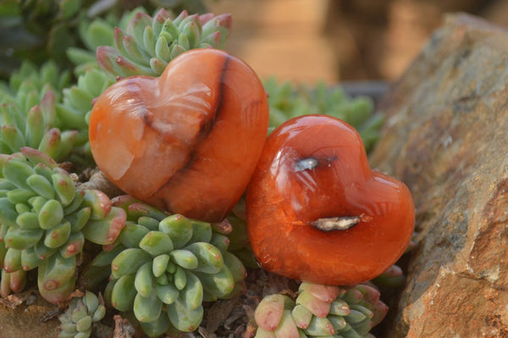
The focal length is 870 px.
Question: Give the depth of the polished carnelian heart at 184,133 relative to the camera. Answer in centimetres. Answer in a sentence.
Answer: Along the camera's viewing axis, the polished carnelian heart at 184,133 is 27.3 centimetres out.

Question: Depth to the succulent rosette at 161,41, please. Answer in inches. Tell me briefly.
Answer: The depth of the succulent rosette at 161,41 is 11.6 inches.

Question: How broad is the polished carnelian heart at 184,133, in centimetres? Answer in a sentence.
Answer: For the polished carnelian heart at 184,133, the width is 5.7 centimetres.

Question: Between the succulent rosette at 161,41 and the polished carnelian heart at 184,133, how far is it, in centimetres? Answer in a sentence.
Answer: The distance of the polished carnelian heart at 184,133 from the succulent rosette at 161,41 is about 4.0 centimetres.

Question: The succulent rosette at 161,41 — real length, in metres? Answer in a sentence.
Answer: At its longest, the succulent rosette at 161,41 measures roughly 0.049 metres.

